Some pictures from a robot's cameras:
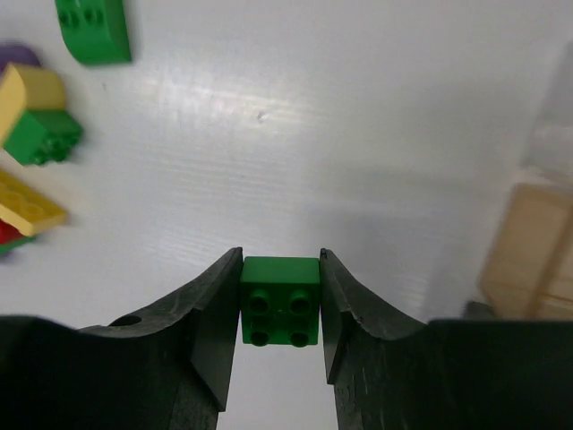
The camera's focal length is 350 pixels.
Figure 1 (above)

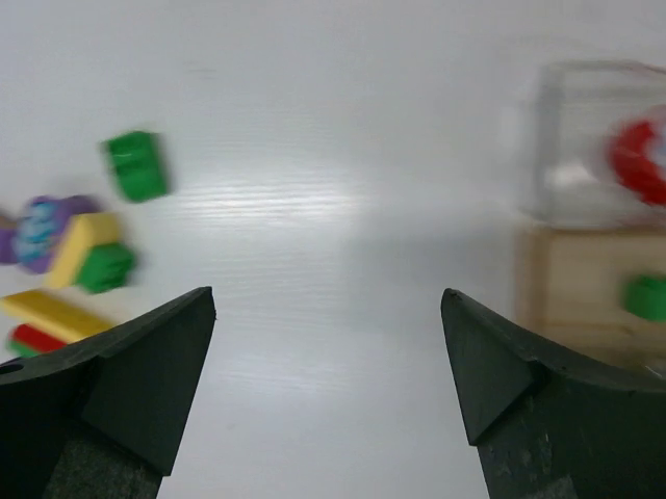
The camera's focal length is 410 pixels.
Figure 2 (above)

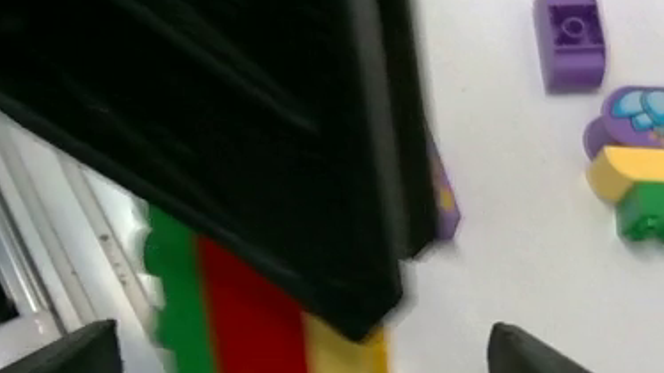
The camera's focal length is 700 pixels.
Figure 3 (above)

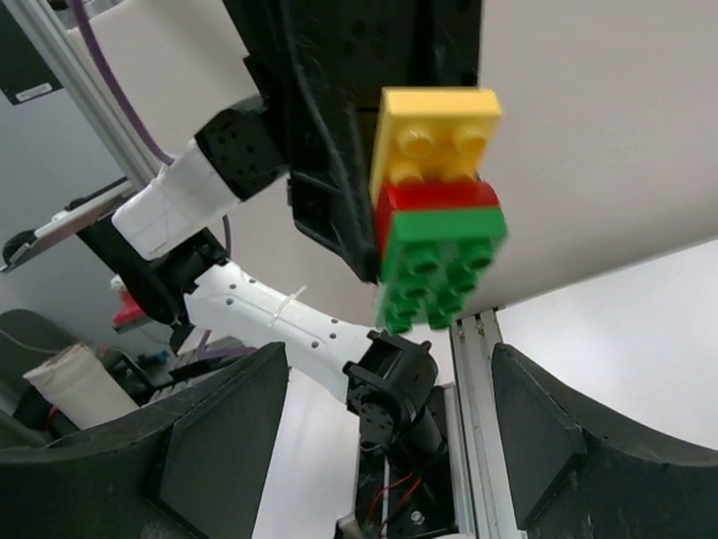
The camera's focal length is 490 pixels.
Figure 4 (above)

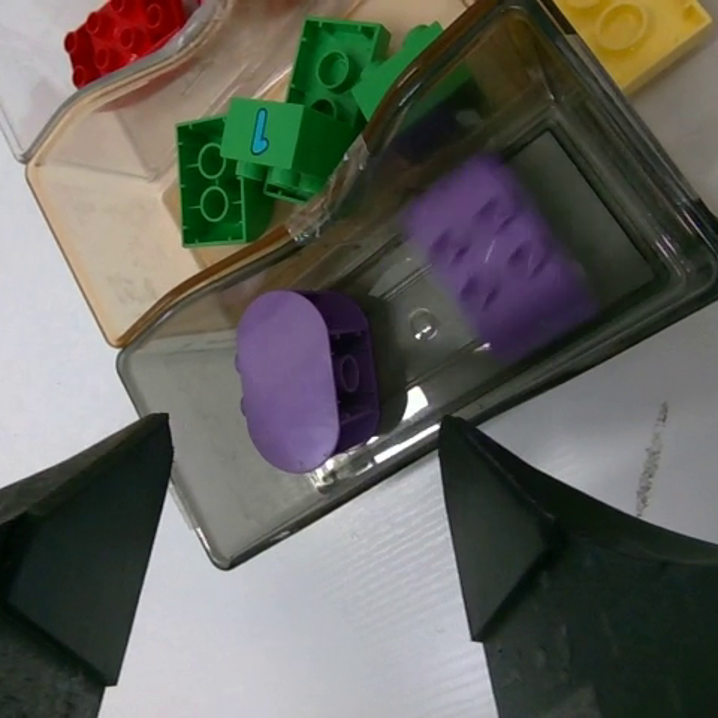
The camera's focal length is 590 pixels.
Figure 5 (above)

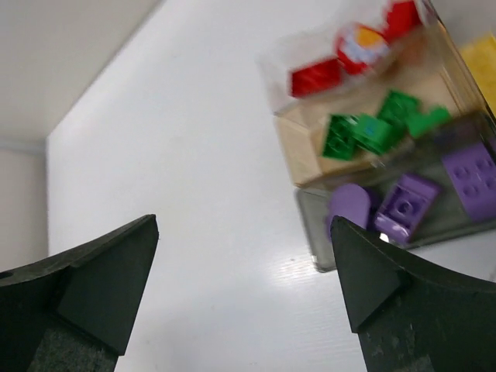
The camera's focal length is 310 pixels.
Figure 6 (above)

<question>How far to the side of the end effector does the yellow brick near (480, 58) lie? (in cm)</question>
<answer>19.3 cm to the right.</answer>
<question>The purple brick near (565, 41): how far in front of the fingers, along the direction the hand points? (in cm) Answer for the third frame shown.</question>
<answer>27.4 cm.</answer>
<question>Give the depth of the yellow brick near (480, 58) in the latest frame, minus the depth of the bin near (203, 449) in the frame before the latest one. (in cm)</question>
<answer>5.2 cm.</answer>
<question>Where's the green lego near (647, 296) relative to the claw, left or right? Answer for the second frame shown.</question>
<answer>Right.</answer>
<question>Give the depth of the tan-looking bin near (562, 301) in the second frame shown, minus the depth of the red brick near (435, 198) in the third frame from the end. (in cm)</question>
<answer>13.3 cm.</answer>
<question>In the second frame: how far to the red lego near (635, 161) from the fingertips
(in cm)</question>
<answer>21.2 cm.</answer>
